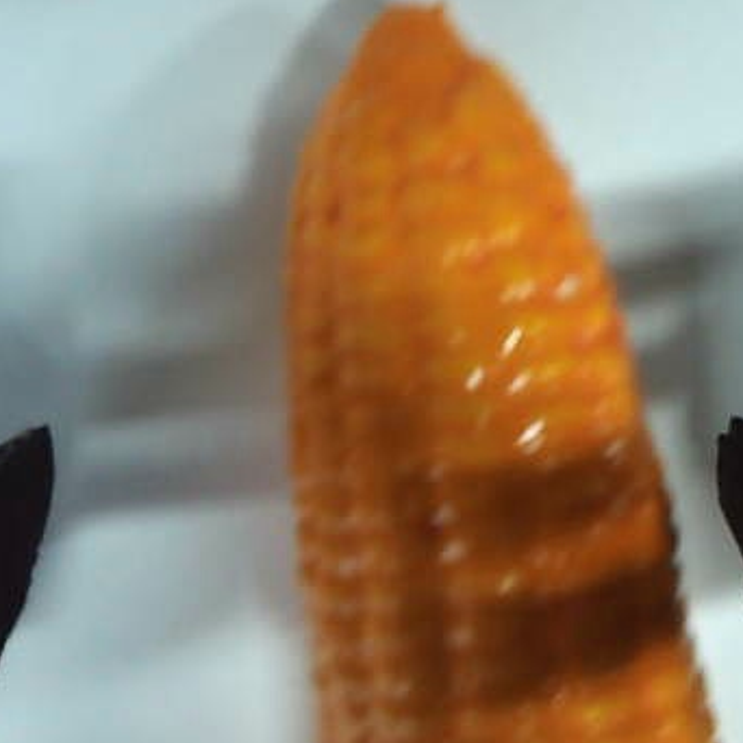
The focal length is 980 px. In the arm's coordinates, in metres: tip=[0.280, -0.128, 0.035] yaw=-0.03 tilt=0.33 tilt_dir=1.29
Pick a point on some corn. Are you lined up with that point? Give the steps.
Corn: pixel (483, 476)
Where the gripper would land: (389, 457)
Offset right in the picture ≈ 0.008 m
Offset up in the picture ≈ 0.004 m
Picture right, in the arm's axes = (cos(yaw), sin(yaw)) = (cos(-0.03), sin(-0.03)) = (1.000, -0.030)
Picture up, in the arm's axes = (-sin(yaw), cos(yaw)) = (0.030, 1.000)
Move = offset right × picture right + offset up × picture up = 0.008 × (1.000, -0.030) + 0.004 × (0.030, 1.000) = (0.008, 0.004) m
Goal = tip + move = (0.280, -0.128) + (0.008, 0.004) = (0.288, -0.124) m
Length of the move = √(0.008² + 0.004²) = 0.009 m
Lined up (within 0.02 m)? 0.009 < 0.02, so yes
